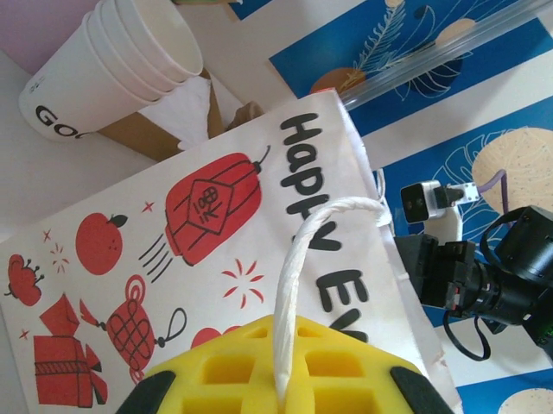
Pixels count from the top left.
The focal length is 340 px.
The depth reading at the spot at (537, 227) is 12.5 inches.
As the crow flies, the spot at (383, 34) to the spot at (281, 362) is 36.1 inches.
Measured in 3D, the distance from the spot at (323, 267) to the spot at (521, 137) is 34.0 inches.
